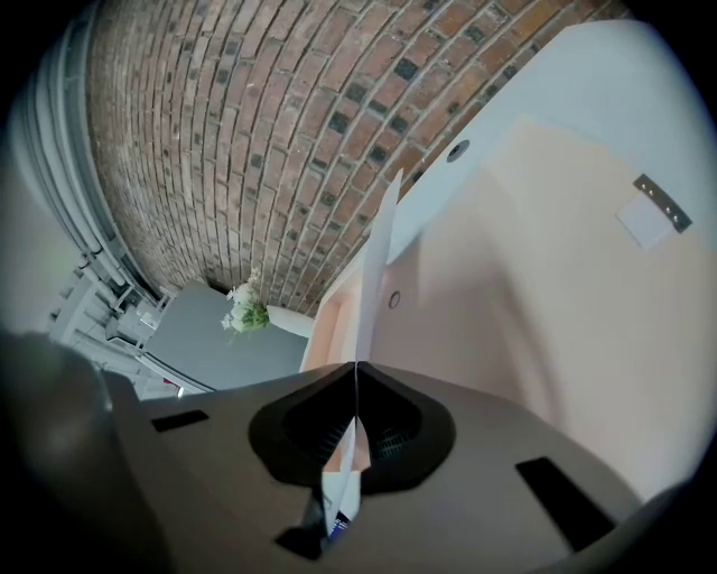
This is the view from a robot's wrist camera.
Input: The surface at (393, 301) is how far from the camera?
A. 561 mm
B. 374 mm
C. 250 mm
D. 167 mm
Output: C
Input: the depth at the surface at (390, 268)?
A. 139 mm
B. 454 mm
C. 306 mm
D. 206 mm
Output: C
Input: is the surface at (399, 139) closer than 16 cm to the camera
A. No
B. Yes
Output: A
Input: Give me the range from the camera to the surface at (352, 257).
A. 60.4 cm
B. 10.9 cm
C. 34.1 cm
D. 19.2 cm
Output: A
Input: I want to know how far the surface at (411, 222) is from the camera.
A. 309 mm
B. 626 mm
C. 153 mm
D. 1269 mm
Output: A
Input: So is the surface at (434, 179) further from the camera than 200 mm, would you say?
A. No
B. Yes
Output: B
